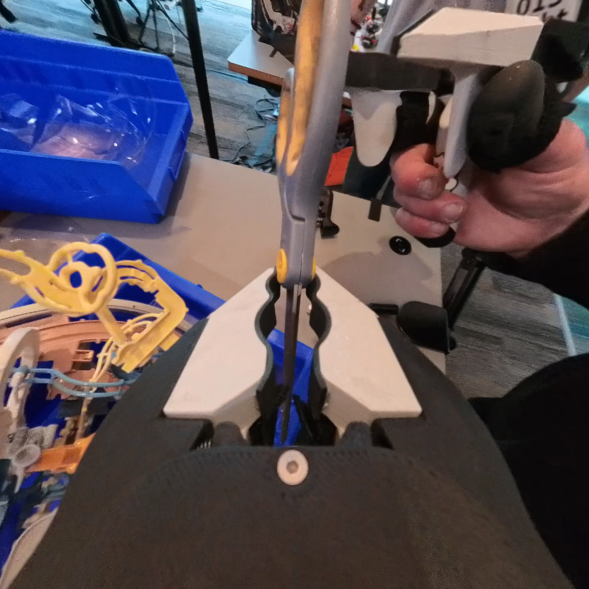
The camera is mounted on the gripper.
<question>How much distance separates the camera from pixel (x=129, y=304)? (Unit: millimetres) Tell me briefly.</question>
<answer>Pixel (x=129, y=304) appears at a camera distance of 203 millimetres.</answer>
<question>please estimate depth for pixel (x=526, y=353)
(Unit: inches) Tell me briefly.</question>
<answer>Pixel (x=526, y=353) appears at a camera distance of 56.7 inches.</answer>
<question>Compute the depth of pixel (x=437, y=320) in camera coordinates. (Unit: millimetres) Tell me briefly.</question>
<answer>From where the picture was taken, pixel (x=437, y=320) is about 324 millimetres away.</answer>
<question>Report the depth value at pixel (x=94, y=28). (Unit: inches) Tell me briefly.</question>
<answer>Pixel (x=94, y=28) sits 90.5 inches from the camera.</answer>
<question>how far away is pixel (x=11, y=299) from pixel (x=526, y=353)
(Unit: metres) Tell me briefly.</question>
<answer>The 3D distance between pixel (x=526, y=353) and pixel (x=11, y=299) comes to 2.049 metres.</answer>
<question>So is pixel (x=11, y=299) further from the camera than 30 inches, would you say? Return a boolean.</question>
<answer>false</answer>
